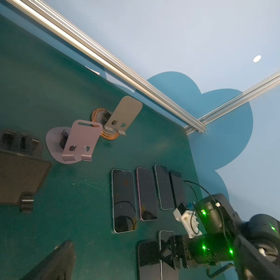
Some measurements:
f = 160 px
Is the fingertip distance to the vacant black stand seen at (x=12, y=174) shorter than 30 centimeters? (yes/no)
Yes.
